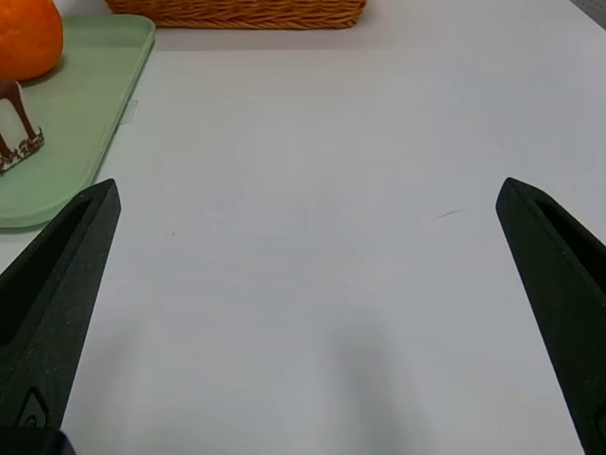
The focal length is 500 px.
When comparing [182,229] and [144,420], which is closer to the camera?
[144,420]

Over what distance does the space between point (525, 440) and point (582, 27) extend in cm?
42.7

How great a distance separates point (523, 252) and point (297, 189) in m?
0.170

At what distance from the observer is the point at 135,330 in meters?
0.204

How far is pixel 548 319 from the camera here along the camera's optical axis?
4.22 inches

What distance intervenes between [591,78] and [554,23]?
0.111 m

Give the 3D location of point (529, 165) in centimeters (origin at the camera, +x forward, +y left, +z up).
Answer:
(30.5, -13.4, 3.7)

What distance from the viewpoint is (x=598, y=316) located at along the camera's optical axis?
0.090 metres

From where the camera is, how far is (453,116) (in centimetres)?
34.4

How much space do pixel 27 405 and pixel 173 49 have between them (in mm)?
388

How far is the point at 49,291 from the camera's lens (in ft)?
0.277

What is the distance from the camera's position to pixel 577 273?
96 mm

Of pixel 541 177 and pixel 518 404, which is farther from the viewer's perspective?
pixel 541 177

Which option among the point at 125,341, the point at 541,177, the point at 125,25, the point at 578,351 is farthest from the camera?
the point at 125,25

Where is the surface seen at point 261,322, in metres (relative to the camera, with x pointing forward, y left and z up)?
(0.210, 0.018, -0.040)

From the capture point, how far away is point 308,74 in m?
0.385

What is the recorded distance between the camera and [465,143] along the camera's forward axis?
1.051 ft

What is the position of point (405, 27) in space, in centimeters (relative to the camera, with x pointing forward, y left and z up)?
(45.9, -9.3, 18.3)

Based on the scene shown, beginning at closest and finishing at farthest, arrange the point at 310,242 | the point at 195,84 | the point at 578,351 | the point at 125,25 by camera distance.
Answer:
1. the point at 578,351
2. the point at 310,242
3. the point at 195,84
4. the point at 125,25

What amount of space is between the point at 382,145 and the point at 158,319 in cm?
17.9

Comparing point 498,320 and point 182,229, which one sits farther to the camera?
point 182,229

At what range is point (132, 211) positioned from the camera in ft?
0.850

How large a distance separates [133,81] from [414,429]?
30.3 cm
